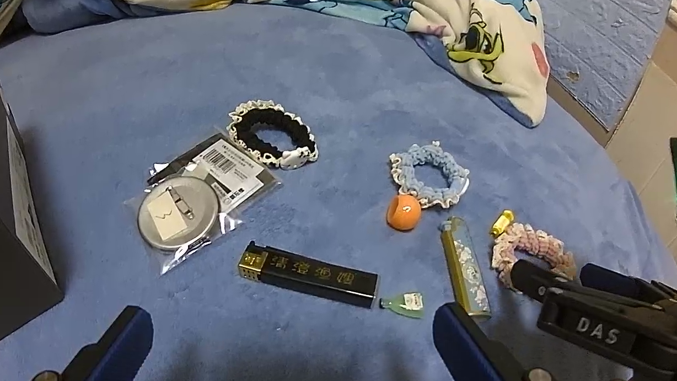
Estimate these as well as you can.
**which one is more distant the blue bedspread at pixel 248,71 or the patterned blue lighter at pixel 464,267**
blue bedspread

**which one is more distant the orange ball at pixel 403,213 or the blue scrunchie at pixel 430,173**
blue scrunchie

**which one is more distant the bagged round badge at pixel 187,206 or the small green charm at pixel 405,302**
bagged round badge

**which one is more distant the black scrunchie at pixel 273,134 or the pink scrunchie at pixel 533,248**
black scrunchie

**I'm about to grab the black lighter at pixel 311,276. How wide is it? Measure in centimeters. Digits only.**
2.0

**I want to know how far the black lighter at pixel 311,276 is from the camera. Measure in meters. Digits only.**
0.183

